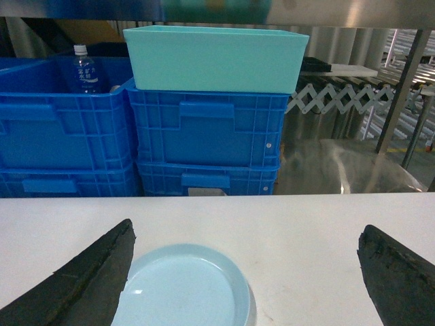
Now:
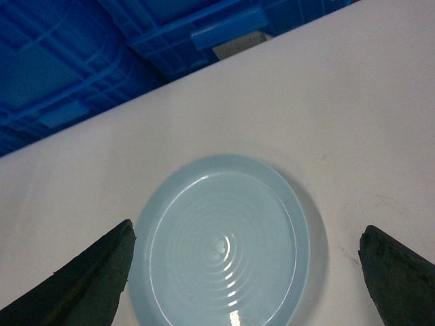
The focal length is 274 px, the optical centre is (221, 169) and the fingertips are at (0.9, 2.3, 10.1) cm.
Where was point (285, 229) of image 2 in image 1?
[230, 297]
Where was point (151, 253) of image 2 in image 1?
[122, 302]
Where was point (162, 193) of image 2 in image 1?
[139, 261]
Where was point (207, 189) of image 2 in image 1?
[175, 266]
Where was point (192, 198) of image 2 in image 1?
[162, 270]
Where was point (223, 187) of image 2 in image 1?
[188, 266]
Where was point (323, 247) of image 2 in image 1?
[253, 310]
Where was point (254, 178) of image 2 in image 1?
[211, 264]
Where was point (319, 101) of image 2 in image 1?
[254, 233]
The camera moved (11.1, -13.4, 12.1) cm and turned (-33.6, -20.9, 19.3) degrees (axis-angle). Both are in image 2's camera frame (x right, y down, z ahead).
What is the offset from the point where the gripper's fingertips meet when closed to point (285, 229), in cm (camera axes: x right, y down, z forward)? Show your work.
In image 1: (230, 297)
Lens distortion: small
Corrected for the turn = (230, 297) rotated by (33.6, 20.9, -19.3) degrees = (348, 105)
Disparity in y = 105 - 229 = -124 px
Pixels from centre = 105 - 169 = -64 px
Depth = (focal length * move down - pixels from centre * move ahead) / disparity = (274 * (-13.4) - (-64) * 12.1) / (-124) = (-3671.6 - (-774.4)) / (-124) = -2897.2 / (-124) = 23.4 cm
Right of the camera = (x - centre x) * depth / focal length = (285 - 221) * 23.4 / 274 = 5.5 cm
Down from the camera = (y - centre y) * depth / focal length = (229 - 169) * 23.4 / 274 = 5.1 cm
From the fingertips = (right, down, depth) - fingertips = (5.5, 5.1, 23.4) - (0.9, 2.3, 10.1) = (4.6, 2.8, 13.3) cm
Between the fingers? no
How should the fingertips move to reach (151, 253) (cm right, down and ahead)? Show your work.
In image 1: (122, 302)
Lens distortion: small
Corrected for the turn = (122, 302) rotated by (33.6, 20.9, -19.3) degrees = (248, 137)
Disparity in y = 137 - 253 = -116 px
Pixels from centre = 137 - 169 = -32 px
Depth = (focal length * move down - pixels from centre * move ahead) / disparity = (274 * (-13.4) - (-32) * 12.1) / (-116) = (-3671.6 - (-387.2)) / (-116) = -3284.4 / (-116) = 28.3 cm
Right of the camera = (x - centre x) * depth / focal length = (151 - 221) * 28.3 / 274 = -7.2 cm
Down from the camera = (y - centre y) * depth / focal length = (253 - 169) * 28.3 / 274 = 8.7 cm
From the fingertips = (right, down, depth) - fingertips = (-7.2, 8.7, 28.3) - (0.9, 2.3, 10.1) = (-8.1, 6.4, 18.2) cm
Between the fingers? no
